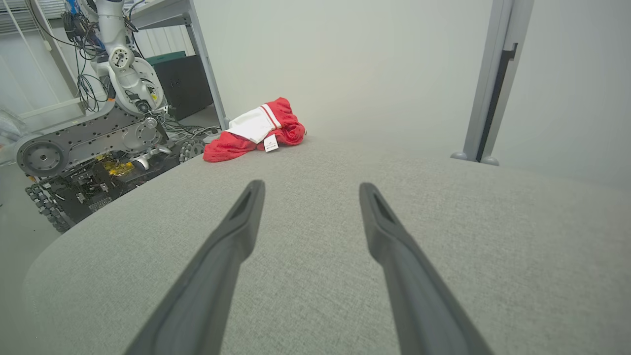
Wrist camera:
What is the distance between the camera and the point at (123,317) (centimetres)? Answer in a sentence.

Relative to the camera, the point at (123,317) sits at a depth of 21.9cm.

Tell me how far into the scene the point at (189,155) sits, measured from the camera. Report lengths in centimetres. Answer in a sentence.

Relative to the camera, the point at (189,155) sits at a depth of 103.2cm.

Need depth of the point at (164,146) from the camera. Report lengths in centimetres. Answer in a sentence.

The distance between the lens and the point at (164,146) is 110.3cm.

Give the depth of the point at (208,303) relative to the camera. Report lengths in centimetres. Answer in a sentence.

Looking through the camera, the point at (208,303) is about 6.0cm away.

